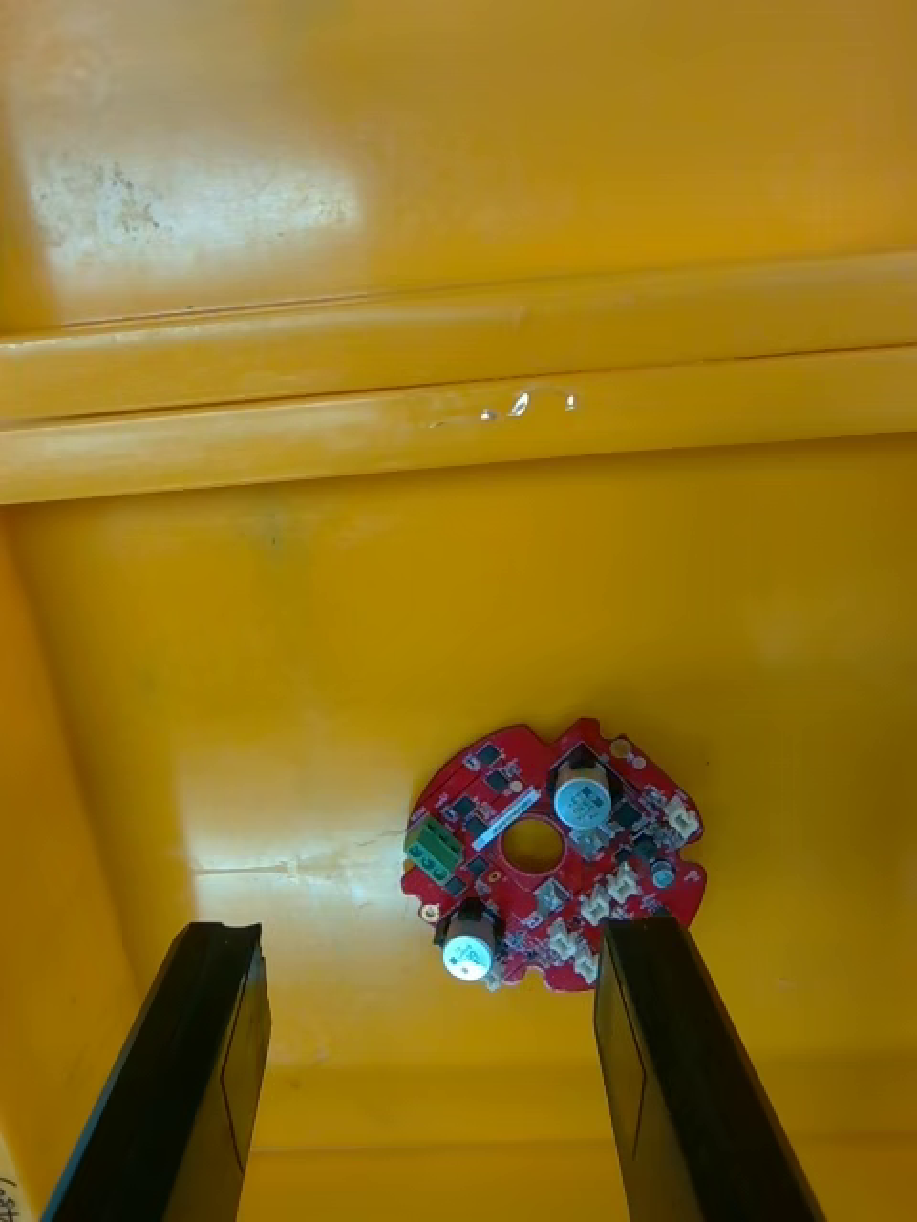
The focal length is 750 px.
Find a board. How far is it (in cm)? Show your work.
Location: (553, 852)
Endpoints: (438, 937), (664, 772)
Span in the image = √((664 - 438)² + (937 - 772)²) = 280 px
Real span ≈ 9.0 cm
Distance from the camera = focal length × real span / span in the image = 750 × 9.0 / 280 = 24.1 cm
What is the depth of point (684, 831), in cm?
22.1
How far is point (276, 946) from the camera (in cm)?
25.9
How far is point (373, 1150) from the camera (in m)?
0.287
